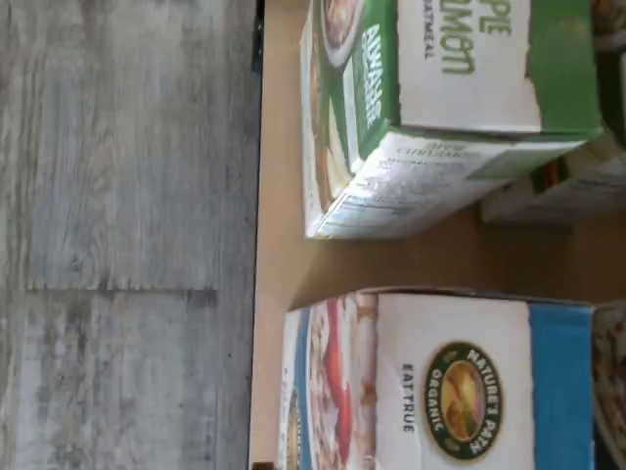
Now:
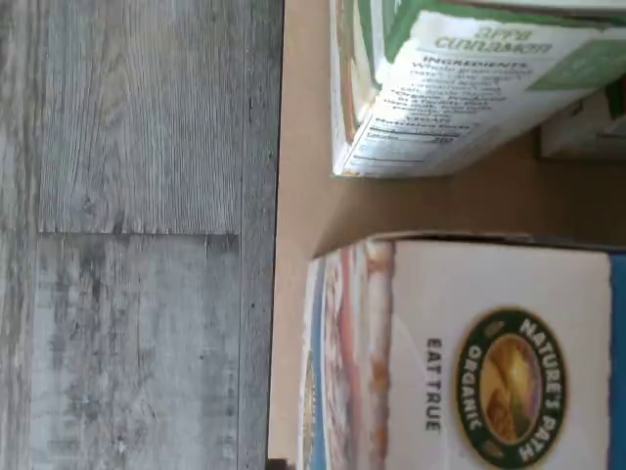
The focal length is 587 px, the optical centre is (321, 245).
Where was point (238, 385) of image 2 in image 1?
[215, 431]
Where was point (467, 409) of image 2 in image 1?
[432, 416]
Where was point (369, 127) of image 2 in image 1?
[342, 202]
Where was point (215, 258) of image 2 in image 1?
[195, 312]
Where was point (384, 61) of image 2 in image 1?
[358, 159]
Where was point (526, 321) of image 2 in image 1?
[472, 351]
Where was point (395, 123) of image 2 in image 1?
[364, 200]
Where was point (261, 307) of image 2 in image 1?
[237, 357]
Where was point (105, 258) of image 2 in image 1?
[90, 314]
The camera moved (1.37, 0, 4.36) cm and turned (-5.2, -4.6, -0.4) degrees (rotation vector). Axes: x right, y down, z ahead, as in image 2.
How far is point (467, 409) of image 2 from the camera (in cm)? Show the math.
Match in image 1: (432, 416)
Lens distortion: small
Without the rotation = (432, 416) rotated by (5.2, 4.6, 0.4) degrees = (478, 363)
Disparity in y = 363 − 409 = -46 px
Pixels from centre = 363 − 245 = 118 px
Depth = (focal length × move down − pixels from centre × move ahead) ÷ disparity = (587 × 0 − 118 × 4.36) ÷ (-46) = (0 − 514.48) ÷ (-46) = -514.48 ÷ (-46) = 11.2 cm
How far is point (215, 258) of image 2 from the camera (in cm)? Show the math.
Match in image 1: (195, 312)
Lens distortion: small
Without the rotation = (195, 312) rotated by (5.2, 4.6, 0.4) degrees = (244, 257)
Disparity in x = 244 − 215 = 29 px
Pixels from centre = 244 − 321 = -77 px
Depth = (focal length × move right − pixels from centre × move ahead) ÷ disparity = (587 × 1.37 − (-77) × 4.36) ÷ 29 = (804.19 − (-335.72)) ÷ 29 = 1139.91 ÷ 29 = 39.3 cm
